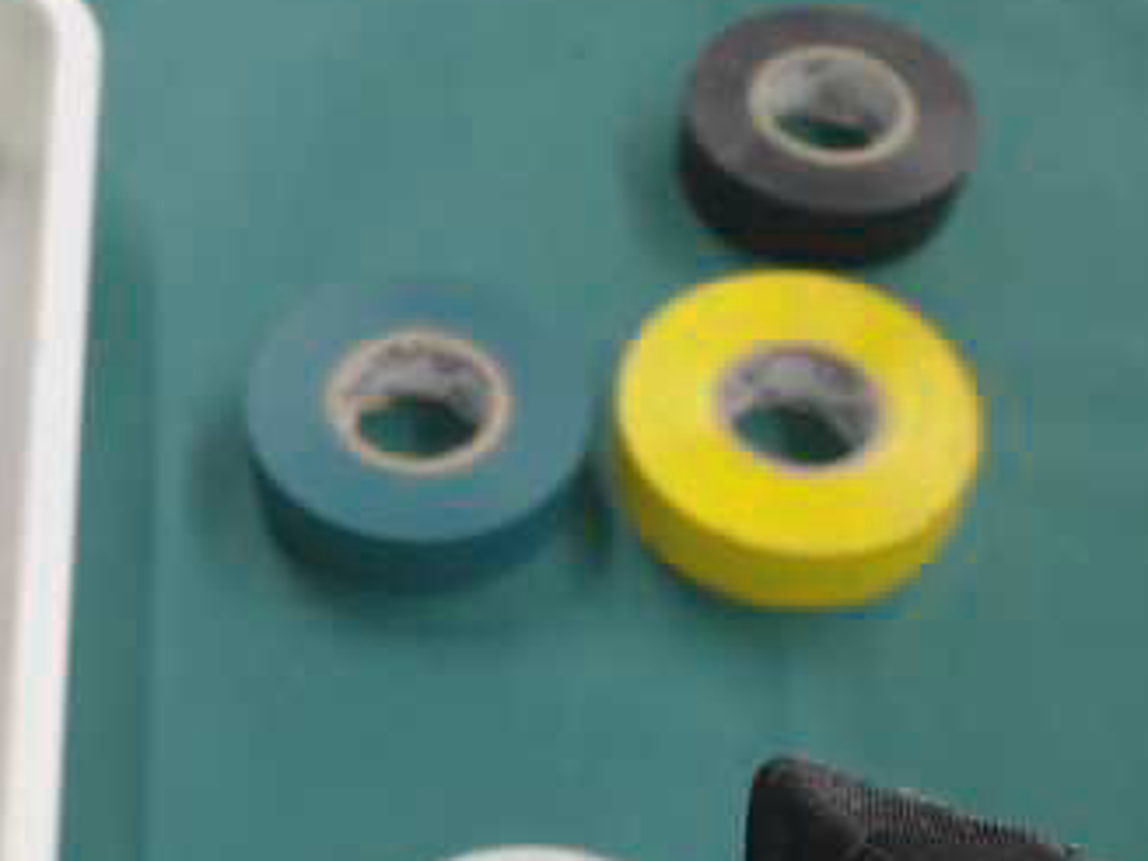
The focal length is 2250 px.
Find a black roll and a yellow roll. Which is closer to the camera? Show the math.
Black roll: at (831, 120), depth ~ 52.9 cm
Yellow roll: at (785, 537), depth ~ 44.9 cm
Comparison: 44.9 < 52.9
Closer to the camera: yellow roll
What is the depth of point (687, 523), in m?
0.454
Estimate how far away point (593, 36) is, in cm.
55.6
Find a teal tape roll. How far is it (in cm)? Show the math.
Location: (379, 512)
Opposite edges: (250, 434), (589, 434)
Size in the image = 589 - 250 = 339 px
Real size ~ 7.0 cm
Distance from the camera = focal length * real size / size in the image = 2250 * 7.0 / 339 = 46.5 cm
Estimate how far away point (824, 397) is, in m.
0.478
